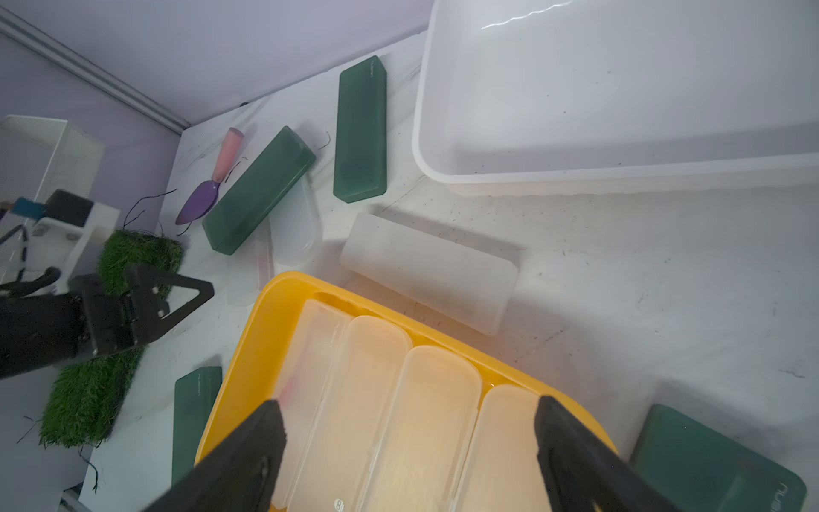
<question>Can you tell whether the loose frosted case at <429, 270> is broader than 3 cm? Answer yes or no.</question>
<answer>Yes.</answer>
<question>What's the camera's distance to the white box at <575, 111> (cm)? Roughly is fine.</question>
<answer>It's about 29 cm away.</answer>
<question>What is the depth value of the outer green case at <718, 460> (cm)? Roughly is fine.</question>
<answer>It's roughly 18 cm from the lens.</answer>
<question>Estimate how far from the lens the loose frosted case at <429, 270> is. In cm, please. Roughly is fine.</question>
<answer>The depth is 30 cm.</answer>
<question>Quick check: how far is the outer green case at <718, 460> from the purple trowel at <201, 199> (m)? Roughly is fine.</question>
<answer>approx 0.73 m</answer>
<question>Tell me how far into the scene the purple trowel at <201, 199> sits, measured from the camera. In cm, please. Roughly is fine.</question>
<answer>It's 56 cm away.</answer>
